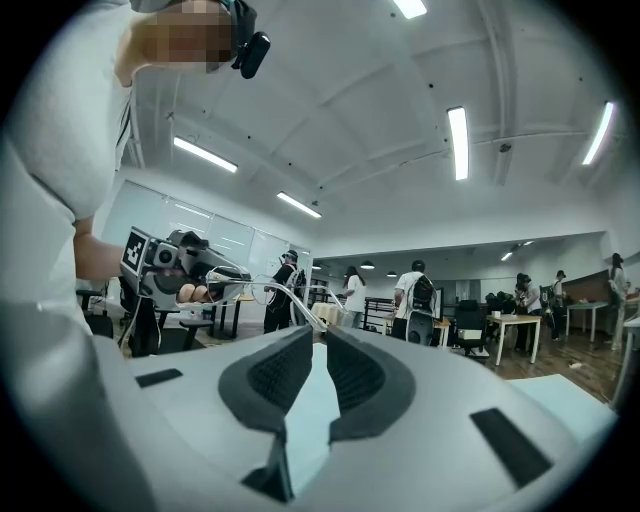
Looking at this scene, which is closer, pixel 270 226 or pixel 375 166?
pixel 375 166

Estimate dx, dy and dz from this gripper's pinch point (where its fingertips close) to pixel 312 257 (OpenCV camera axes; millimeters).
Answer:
(-226, 82, 5318)

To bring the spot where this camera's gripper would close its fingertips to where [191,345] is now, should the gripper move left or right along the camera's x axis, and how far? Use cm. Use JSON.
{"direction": "left", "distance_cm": 88.9}

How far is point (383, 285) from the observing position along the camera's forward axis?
607.5cm

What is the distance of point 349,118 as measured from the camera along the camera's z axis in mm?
2063

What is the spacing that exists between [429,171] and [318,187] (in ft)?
9.149

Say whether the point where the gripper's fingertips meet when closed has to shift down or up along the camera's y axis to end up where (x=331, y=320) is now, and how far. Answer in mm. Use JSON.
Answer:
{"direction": "down", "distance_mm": 1305}

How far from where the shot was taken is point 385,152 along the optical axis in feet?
8.336

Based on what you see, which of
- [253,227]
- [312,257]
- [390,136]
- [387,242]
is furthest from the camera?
[312,257]

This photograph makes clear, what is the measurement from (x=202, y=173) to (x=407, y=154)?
488.7 cm

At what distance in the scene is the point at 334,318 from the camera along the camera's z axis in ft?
9.466

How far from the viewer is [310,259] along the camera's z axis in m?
5.445

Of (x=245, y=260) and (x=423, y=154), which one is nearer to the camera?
(x=423, y=154)

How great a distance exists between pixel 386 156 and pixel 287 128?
2055mm

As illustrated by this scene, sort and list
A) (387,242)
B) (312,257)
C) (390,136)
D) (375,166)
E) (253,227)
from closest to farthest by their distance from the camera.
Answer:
1. (390,136)
2. (375,166)
3. (387,242)
4. (253,227)
5. (312,257)

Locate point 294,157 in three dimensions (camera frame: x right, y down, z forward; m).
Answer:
(-0.564, -2.225, 3.127)

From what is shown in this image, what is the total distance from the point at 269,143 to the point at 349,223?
3060 mm

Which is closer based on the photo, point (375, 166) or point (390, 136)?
point (390, 136)

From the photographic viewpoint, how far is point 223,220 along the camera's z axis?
3638mm

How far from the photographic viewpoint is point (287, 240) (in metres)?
4.876

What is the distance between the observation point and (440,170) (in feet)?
7.889

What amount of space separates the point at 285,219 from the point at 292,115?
3098mm

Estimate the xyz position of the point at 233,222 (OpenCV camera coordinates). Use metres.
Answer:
(-2.358, -0.864, 3.812)

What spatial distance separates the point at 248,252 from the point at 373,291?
16.608ft

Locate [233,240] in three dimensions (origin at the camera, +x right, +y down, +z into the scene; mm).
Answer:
(-2329, -362, 3800)

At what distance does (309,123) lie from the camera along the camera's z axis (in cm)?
228.5

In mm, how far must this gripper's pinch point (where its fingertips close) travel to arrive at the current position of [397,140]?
3348
